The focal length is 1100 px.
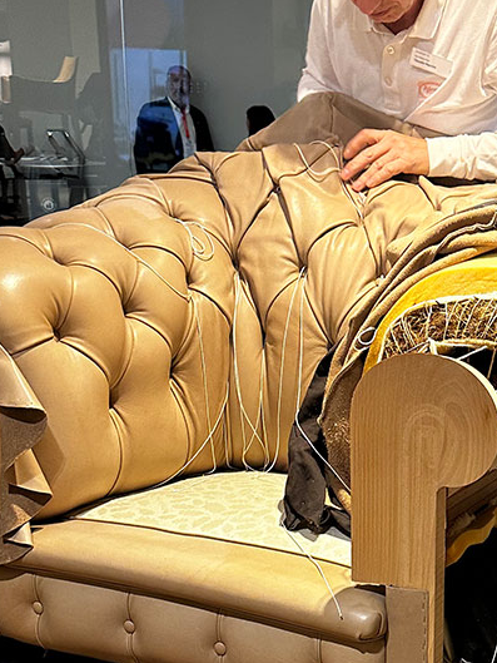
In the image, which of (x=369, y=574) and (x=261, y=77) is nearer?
(x=369, y=574)

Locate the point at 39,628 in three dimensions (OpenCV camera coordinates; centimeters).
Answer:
(-29, 42, 155)

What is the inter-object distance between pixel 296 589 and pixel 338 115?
0.95 meters

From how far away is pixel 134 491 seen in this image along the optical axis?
1678 mm

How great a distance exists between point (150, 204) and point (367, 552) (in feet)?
2.68

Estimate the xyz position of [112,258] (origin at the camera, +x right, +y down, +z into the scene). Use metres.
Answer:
(-0.21, -0.11, 1.70)

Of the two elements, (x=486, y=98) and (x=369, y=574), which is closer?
(x=369, y=574)

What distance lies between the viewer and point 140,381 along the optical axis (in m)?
1.68

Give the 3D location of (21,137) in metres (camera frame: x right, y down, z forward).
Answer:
(-0.99, -0.85, 4.97)

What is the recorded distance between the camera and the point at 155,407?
5.55ft

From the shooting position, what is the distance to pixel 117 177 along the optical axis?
15.8 feet

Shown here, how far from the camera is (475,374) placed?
1162 millimetres

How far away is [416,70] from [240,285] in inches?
19.6

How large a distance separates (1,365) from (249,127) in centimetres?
313

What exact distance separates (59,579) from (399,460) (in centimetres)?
55

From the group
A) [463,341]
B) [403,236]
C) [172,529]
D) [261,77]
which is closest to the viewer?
[463,341]

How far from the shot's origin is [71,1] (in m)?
4.68

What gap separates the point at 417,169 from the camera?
1.83m

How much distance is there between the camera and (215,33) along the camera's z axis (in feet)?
14.5

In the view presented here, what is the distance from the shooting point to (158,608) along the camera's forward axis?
1438mm

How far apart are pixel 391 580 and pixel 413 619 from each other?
53 mm

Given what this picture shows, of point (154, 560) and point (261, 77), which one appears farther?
point (261, 77)

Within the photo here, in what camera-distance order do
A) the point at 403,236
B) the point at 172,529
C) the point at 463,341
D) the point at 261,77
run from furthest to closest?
1. the point at 261,77
2. the point at 403,236
3. the point at 172,529
4. the point at 463,341
